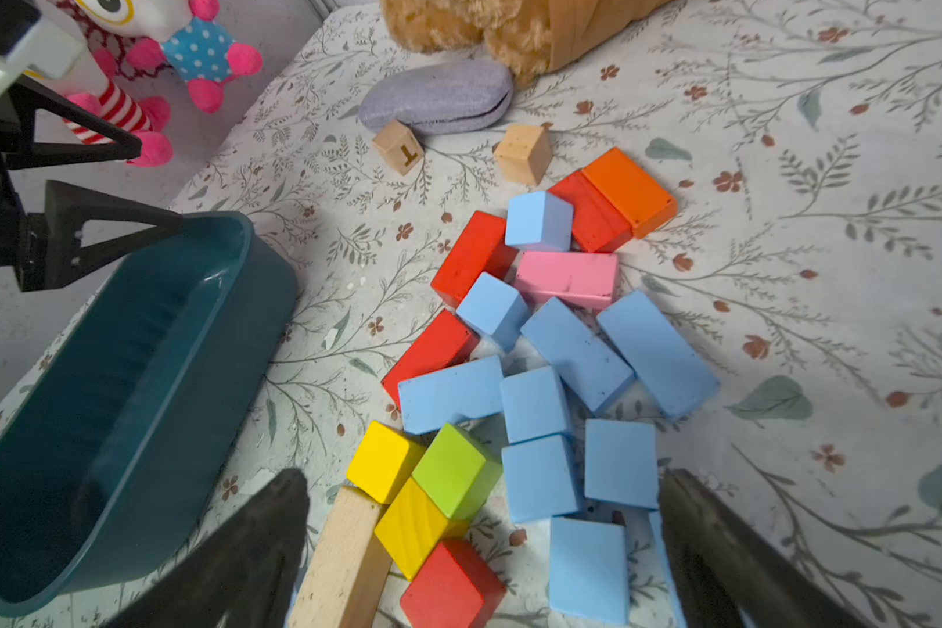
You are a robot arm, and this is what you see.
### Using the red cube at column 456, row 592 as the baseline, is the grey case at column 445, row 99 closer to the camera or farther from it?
farther

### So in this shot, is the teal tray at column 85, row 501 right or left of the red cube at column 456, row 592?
left

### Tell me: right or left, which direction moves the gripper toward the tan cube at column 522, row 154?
right

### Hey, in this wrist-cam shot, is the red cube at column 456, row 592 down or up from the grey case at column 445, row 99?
down

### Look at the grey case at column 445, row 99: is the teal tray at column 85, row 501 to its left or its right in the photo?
left

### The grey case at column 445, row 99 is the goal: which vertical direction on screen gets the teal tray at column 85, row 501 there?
up

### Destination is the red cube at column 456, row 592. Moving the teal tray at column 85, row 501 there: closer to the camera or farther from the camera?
closer

